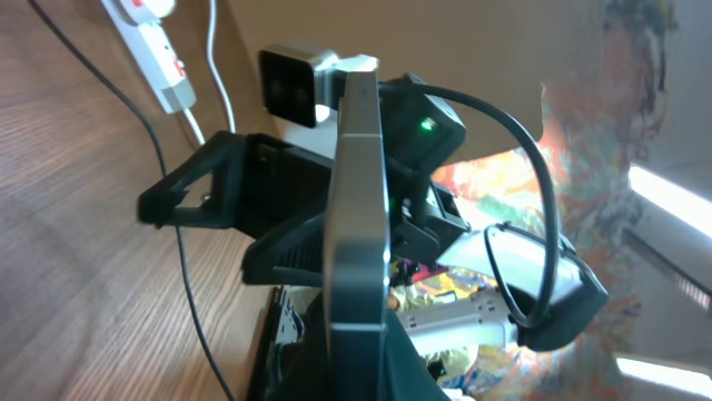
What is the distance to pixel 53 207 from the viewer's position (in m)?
0.267

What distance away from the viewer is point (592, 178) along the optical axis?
2610mm

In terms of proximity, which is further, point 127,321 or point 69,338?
point 127,321

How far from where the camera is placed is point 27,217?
246mm

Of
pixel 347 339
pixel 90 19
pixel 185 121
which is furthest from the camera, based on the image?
pixel 185 121

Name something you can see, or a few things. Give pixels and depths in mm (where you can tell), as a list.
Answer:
- phone [358, 212]: 59 mm
- socket [157, 50]: 407 mm
- black cable [185, 279]

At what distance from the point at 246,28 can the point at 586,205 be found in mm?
2799

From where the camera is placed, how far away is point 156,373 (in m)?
0.326

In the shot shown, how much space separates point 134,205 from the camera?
349 millimetres

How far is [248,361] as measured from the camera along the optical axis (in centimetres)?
49.4

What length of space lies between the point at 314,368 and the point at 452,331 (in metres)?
0.427

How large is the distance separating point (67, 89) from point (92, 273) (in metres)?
0.158

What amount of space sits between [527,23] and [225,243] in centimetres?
76.5

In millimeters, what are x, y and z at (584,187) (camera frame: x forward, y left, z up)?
(2644, -1680, 102)

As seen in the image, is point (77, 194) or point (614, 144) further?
point (614, 144)

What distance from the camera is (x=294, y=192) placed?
0.754 feet

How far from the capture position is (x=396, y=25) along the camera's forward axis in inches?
30.46

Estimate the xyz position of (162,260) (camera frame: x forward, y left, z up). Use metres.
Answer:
(0.372, 0.201, -0.061)
